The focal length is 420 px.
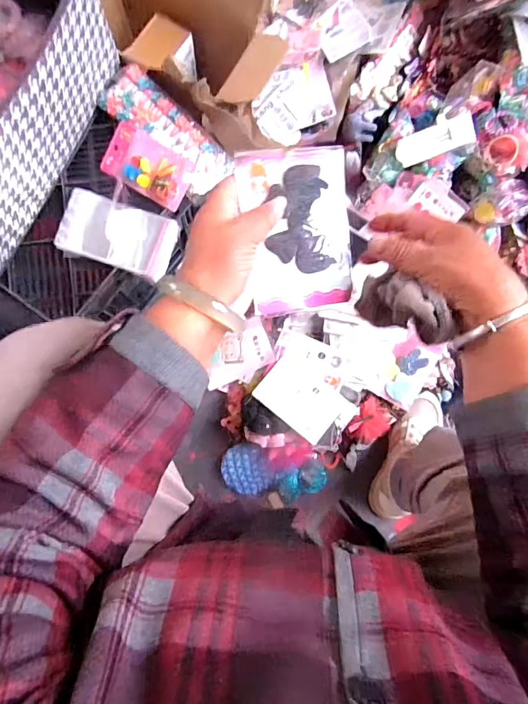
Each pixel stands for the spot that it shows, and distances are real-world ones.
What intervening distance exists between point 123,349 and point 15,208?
41.6cm

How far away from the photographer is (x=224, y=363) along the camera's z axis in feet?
2.561

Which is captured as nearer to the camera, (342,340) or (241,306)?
(241,306)

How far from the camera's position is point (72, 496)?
26.3cm

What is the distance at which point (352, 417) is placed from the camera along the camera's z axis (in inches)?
28.79

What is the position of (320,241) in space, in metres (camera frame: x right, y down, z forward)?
(0.048, -0.094, 0.354)

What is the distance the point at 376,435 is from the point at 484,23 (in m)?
0.793

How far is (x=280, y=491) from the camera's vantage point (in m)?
0.763

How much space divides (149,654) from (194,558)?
0.064 metres

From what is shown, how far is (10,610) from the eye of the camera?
0.664 ft

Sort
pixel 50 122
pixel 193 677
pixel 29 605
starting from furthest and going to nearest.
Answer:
pixel 50 122 > pixel 29 605 > pixel 193 677

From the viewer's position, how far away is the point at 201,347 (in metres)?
0.304

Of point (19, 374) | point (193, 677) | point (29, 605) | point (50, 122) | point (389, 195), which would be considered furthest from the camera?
point (389, 195)

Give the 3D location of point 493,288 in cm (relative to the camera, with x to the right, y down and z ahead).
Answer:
(16.2, -4.5, 29.4)

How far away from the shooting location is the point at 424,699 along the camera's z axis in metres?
0.183

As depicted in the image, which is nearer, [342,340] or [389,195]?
[342,340]

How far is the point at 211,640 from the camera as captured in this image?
206mm

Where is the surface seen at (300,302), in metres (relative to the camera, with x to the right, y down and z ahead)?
(0.032, -0.043, 0.362)

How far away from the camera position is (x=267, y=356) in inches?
29.94

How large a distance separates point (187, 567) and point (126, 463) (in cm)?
7.9

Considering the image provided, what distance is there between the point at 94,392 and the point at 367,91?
81.8 centimetres

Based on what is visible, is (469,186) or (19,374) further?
(469,186)

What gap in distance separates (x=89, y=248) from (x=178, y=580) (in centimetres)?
53.8
